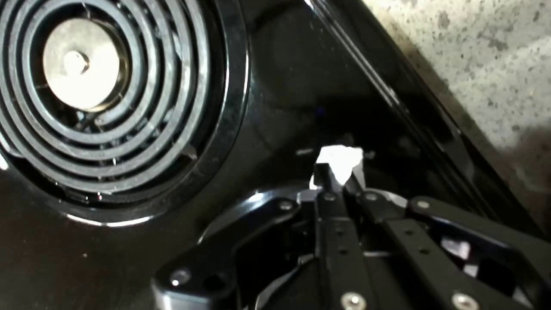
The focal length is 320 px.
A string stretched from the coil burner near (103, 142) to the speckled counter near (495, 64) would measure 11 in.
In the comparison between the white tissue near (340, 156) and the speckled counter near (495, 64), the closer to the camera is the white tissue.
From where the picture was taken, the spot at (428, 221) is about 5 in away.
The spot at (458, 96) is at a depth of 9 in.
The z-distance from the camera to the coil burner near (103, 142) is 9 in.
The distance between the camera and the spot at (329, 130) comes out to 8 in.
